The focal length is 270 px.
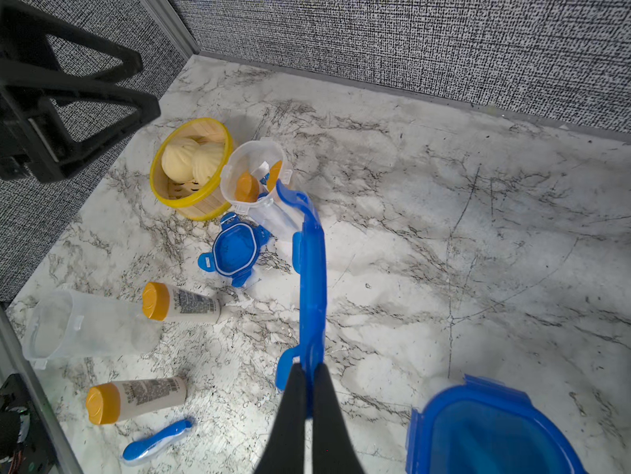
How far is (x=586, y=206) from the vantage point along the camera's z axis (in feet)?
1.010

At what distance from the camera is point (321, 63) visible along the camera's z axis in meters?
0.500

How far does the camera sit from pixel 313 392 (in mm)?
85

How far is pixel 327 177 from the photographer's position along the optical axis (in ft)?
1.401

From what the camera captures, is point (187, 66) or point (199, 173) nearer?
point (199, 173)

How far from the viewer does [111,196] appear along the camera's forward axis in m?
0.583

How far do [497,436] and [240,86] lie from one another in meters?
0.651

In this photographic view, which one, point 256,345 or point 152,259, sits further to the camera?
point 152,259

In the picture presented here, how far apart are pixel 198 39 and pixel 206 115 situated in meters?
0.262

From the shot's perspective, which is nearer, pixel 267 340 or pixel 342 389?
pixel 342 389

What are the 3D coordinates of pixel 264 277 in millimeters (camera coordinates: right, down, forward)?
(-78, 57, 402)

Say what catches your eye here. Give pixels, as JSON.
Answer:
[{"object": "blue clip lid", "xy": [311, 279]}]

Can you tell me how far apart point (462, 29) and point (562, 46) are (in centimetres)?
10.4

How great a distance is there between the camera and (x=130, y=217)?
541 mm

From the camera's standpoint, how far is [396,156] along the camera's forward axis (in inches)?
15.78

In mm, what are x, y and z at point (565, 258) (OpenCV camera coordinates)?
(275, 22, 298)

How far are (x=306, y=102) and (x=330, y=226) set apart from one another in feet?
0.811

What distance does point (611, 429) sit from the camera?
249 mm
